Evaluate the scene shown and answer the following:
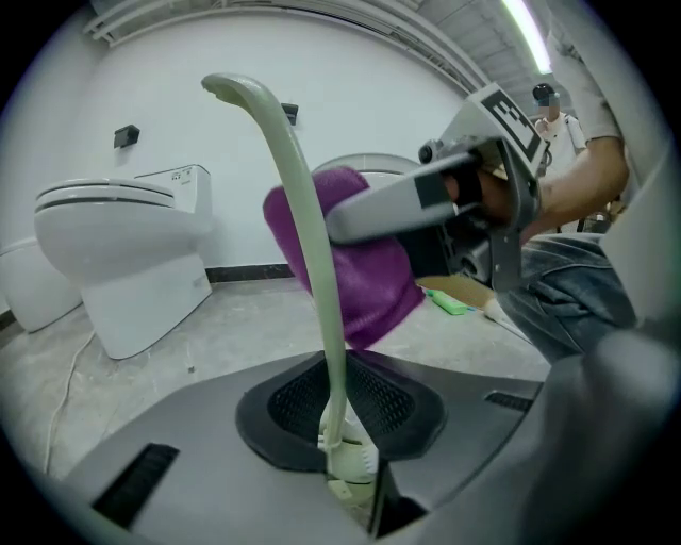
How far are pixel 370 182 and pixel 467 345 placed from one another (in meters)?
0.514

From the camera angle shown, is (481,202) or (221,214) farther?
(221,214)

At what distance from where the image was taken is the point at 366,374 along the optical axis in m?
0.084

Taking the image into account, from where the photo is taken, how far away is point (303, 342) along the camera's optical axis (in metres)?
0.416

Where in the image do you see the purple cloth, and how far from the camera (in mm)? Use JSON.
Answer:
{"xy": [366, 270], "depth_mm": 104}

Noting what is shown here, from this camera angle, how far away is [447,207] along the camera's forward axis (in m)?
0.079

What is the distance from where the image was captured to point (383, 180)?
31.2cm

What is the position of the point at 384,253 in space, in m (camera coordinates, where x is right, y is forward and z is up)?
(0.032, 0.107, 0.013)

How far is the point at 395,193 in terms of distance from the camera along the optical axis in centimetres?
8.2

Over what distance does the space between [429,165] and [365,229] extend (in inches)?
2.28

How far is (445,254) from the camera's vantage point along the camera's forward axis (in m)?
0.136

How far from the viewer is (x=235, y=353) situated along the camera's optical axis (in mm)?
343

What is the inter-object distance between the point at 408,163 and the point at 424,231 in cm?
28.8

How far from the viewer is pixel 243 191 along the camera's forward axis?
0.805m

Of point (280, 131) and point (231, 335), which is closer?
point (280, 131)

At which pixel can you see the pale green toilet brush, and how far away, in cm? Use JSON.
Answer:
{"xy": [310, 246], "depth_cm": 8.0}

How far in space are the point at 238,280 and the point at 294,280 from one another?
14.12 inches

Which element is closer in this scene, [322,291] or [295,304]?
[322,291]

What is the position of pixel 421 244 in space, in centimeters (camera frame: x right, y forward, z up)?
(7.9, 14.0, 2.8)
